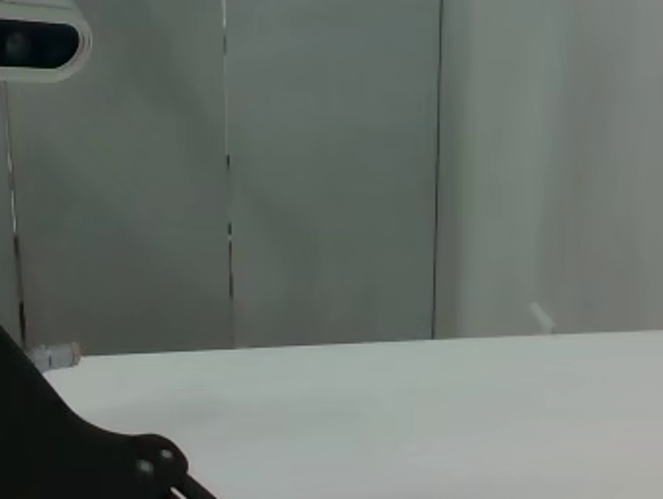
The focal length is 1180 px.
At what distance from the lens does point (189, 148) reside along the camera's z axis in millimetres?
2055

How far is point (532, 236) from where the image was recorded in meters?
1.687

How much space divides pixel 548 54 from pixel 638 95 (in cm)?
26.1

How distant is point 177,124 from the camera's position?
2.038 m

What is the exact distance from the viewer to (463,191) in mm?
2007

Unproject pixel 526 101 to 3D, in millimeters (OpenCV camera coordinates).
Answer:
(272, -207, 1656)

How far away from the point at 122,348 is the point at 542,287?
850 millimetres

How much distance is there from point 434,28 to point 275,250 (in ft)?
1.597

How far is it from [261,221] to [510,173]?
53.7cm

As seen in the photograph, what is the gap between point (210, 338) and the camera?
86.25 inches

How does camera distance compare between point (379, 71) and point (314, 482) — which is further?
point (379, 71)

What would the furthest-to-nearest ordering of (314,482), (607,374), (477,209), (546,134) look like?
(477,209) → (546,134) → (607,374) → (314,482)

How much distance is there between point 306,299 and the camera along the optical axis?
218.7 centimetres

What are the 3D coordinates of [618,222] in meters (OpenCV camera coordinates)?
(0.335, -0.031, 1.398)

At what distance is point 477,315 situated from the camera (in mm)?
2003

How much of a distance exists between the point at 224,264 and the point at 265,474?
1.567 metres

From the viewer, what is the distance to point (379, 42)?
6.614 feet

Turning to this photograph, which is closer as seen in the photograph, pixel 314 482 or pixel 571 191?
pixel 314 482

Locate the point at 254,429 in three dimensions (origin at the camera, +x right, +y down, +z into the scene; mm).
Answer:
(-41, 94, 626)

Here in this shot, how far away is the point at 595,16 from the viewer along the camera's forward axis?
4.603 feet

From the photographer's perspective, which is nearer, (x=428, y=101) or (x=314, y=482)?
(x=314, y=482)

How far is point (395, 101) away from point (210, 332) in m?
0.545

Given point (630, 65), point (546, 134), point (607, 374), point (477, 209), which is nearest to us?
point (607, 374)
